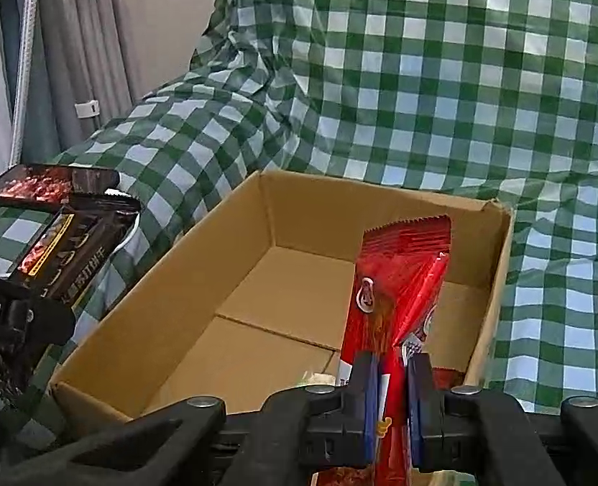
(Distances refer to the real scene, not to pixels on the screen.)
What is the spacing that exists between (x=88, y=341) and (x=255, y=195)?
0.855 ft

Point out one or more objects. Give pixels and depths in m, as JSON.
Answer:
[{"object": "red spicy-snack bag", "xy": [399, 304], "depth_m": 0.137}, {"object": "box", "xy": [497, 290], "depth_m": 0.384}]

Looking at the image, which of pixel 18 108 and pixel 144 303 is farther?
pixel 18 108

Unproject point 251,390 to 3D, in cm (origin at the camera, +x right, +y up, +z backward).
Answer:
(-4.4, -12.9, -46.4)

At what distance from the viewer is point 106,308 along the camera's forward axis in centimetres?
50.1

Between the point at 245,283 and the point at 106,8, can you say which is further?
the point at 106,8

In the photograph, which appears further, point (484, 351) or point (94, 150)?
point (94, 150)

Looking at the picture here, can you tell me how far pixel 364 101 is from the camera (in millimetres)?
796

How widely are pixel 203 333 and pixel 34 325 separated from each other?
340mm

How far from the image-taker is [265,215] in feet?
2.00

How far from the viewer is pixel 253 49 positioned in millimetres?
819

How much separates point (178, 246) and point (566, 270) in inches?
16.87

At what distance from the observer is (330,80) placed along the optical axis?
2.621 feet

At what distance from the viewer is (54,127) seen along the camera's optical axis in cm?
96.9

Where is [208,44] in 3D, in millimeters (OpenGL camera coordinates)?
(-180, 368, -955)

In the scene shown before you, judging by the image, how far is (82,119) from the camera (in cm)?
96.2

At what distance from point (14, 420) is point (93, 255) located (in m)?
0.25

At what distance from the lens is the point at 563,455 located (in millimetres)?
76
